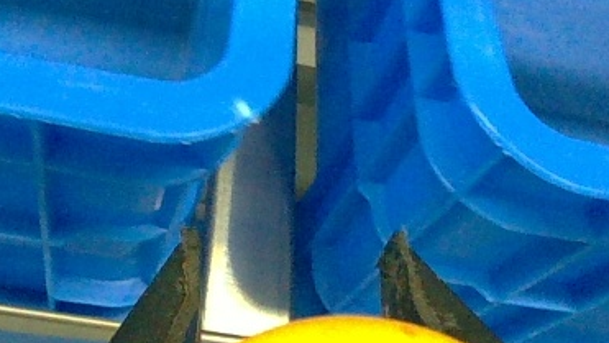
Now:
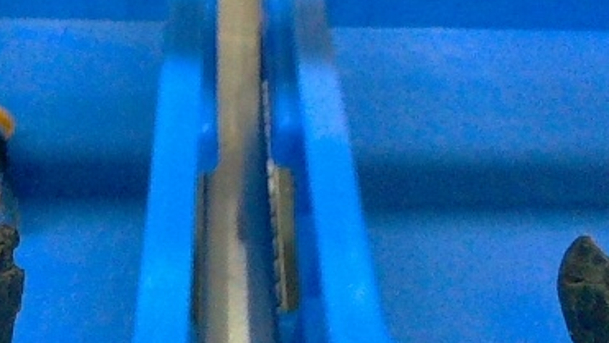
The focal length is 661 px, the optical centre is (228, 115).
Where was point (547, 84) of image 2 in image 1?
[578, 9]
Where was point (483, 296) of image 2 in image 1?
hidden
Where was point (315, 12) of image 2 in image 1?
out of view
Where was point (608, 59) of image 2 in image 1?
out of view
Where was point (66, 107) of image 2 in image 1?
out of view
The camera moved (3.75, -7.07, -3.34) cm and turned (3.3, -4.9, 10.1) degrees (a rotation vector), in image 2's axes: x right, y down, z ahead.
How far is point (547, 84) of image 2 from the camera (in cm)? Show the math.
Same point in image 1: (578, 9)
Lens distortion: small
With the camera's turn undone = (578, 9) rotated by (-3.3, 4.9, -10.1) degrees = (627, -24)
Shift in y = -24 − 84 = -108 px
Pixels from centre = -24 − 115 = -139 px
Depth = (focal length × move down − pixels from centre × move ahead) ÷ shift = (661 × (-7.07) − (-139) × (-3.34)) ÷ (-108) = (-4673.27 − 464.26) ÷ (-108) = -5137.53 ÷ (-108) = 47.6 cm
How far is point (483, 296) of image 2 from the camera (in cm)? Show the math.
Same point in image 1: hidden, so can't triangulate
Depth by eye ≈ 37.5 cm
